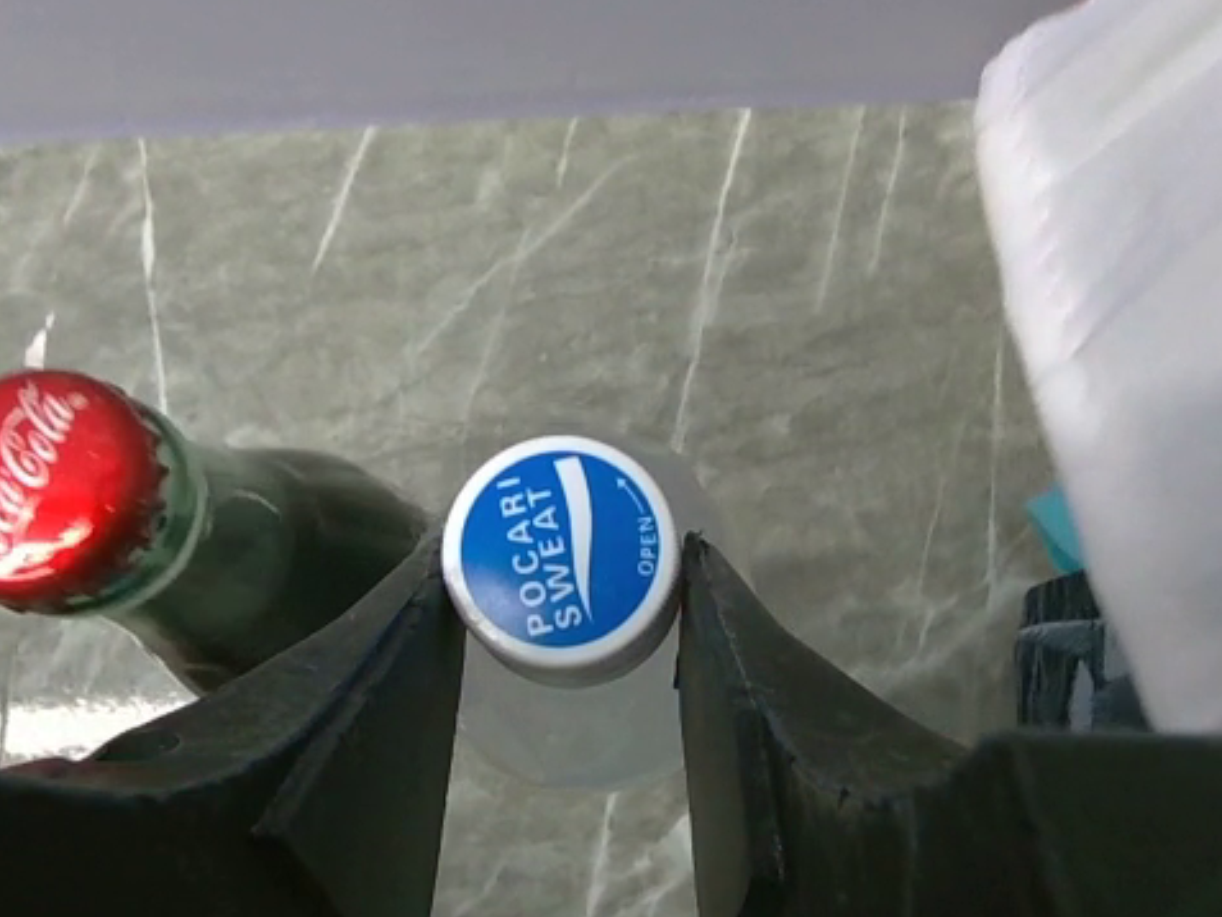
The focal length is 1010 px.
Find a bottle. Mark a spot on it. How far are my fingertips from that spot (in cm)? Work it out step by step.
Where the fingertips would meet: at (569, 565), depth ≈ 14.9 cm
Bottle: at (567, 528), depth ≈ 12.5 cm
Forward = object depth - fingertip depth = 12.5 - 14.9 = -2.4 cm
Right of the fingertips ≈ 0.1 cm
Down from the fingertips ≈ -0.7 cm
Straight-line distance = √(forward² + right² + down²) = √((-2.4)² + 0.1² + (-0.7)²) = 2.5 cm
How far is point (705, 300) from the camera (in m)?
0.380
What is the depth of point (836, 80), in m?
0.396
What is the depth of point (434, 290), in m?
0.382
